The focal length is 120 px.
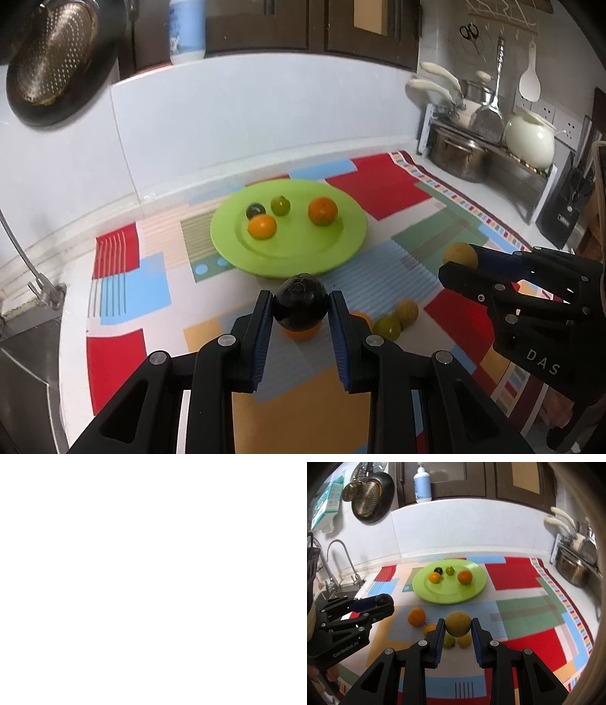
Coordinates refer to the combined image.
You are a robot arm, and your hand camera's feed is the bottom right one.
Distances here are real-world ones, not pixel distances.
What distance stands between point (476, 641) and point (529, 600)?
0.852 feet

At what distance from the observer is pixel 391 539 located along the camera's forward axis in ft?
1.239

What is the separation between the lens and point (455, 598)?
271 mm

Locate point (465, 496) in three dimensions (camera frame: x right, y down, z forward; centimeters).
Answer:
(2.9, -37.2, 34.0)

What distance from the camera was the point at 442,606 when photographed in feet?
0.893

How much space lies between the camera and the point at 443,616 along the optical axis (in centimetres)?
24.9

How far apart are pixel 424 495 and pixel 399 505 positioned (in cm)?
13.8

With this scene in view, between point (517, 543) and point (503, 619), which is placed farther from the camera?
point (517, 543)

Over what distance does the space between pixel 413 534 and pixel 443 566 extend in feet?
0.575

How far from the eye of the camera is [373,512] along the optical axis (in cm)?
26.0

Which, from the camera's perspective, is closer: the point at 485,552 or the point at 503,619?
the point at 503,619

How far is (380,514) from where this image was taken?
11.06 inches

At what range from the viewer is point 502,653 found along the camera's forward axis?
2.42 inches

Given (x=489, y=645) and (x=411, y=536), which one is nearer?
(x=489, y=645)

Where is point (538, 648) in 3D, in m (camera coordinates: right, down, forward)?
(0.162, 0.117, 0.167)

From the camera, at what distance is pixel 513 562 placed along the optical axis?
41.0 centimetres

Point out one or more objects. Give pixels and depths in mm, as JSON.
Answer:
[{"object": "dull yellow-brown round fruit", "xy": [457, 623], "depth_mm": 105}]

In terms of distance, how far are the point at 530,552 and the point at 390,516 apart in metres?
0.605
